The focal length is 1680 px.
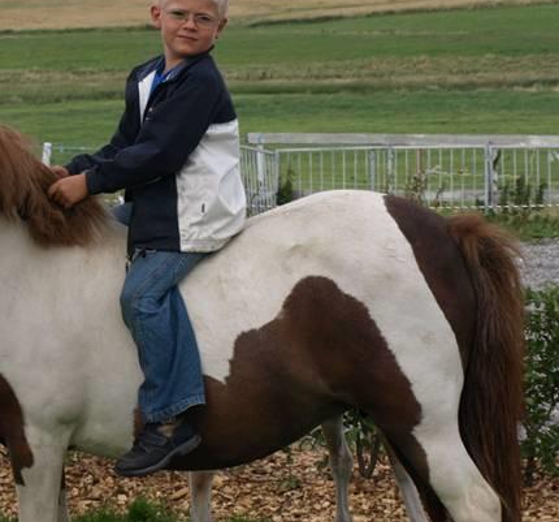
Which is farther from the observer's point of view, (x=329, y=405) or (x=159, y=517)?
(x=159, y=517)

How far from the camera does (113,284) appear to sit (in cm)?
654

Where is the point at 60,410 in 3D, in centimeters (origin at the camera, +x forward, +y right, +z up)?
(638, -84, -57)

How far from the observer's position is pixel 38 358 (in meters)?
6.37

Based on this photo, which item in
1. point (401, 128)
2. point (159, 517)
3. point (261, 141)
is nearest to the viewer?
point (159, 517)

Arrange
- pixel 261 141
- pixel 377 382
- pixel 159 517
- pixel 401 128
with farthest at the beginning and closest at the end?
pixel 401 128, pixel 261 141, pixel 159 517, pixel 377 382

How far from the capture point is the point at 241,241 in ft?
21.3

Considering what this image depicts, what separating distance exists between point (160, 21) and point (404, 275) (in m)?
1.39

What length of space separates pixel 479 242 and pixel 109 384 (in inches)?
59.9

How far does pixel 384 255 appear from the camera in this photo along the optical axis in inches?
248

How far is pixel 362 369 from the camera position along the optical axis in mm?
6281

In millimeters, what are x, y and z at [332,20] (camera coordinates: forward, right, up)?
(69022, 2154, 9850)

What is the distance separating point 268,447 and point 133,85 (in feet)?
5.09

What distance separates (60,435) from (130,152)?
112 centimetres

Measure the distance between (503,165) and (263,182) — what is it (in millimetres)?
8298

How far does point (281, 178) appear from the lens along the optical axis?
969 inches

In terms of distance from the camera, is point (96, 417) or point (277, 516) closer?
point (96, 417)

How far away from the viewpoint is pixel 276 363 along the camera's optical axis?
632cm

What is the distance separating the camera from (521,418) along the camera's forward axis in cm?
668

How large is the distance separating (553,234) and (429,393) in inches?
679

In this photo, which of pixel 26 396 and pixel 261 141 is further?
pixel 261 141

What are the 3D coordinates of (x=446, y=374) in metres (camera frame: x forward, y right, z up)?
(6.28, 0.63, -0.42)

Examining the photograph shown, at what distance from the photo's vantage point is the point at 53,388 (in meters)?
6.36
